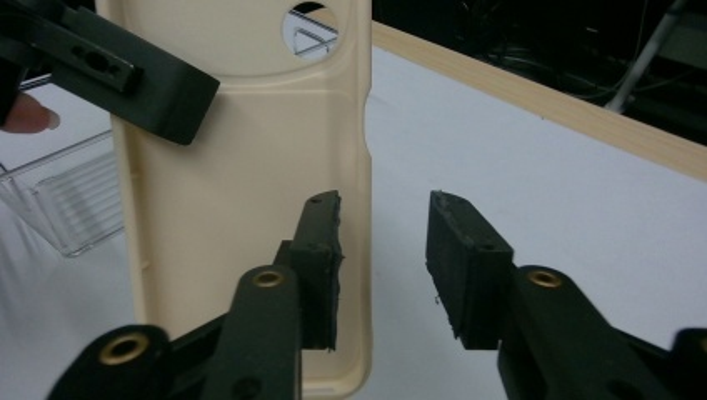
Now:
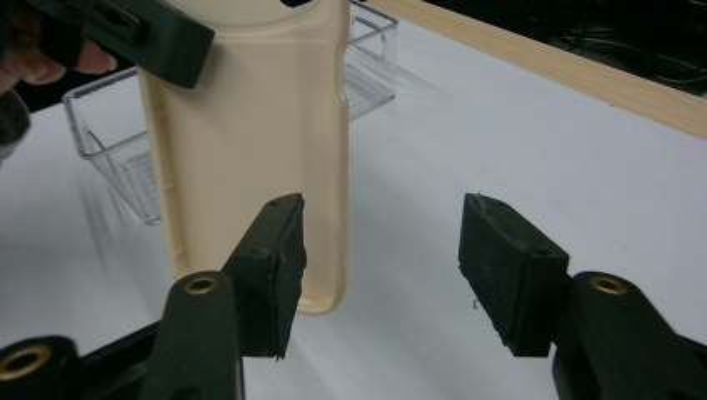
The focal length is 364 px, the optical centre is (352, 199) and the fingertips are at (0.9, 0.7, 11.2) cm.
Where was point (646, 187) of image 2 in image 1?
[578, 193]
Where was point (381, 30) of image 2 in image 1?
[325, 43]
